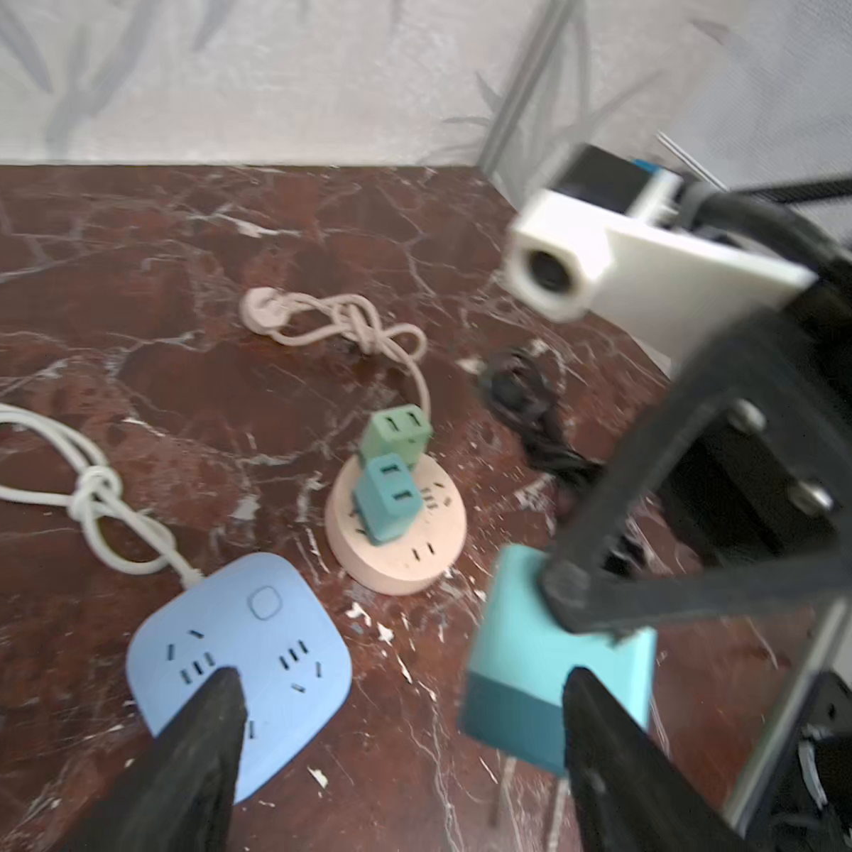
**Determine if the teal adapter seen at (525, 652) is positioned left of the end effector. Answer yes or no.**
no

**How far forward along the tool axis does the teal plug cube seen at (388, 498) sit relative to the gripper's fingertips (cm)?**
18.1 cm

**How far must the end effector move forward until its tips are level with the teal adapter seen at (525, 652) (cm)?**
1.7 cm

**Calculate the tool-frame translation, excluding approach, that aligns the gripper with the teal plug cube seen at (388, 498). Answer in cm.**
left: 0.8 cm, then down: 8.1 cm

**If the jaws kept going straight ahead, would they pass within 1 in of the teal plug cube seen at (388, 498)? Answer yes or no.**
no

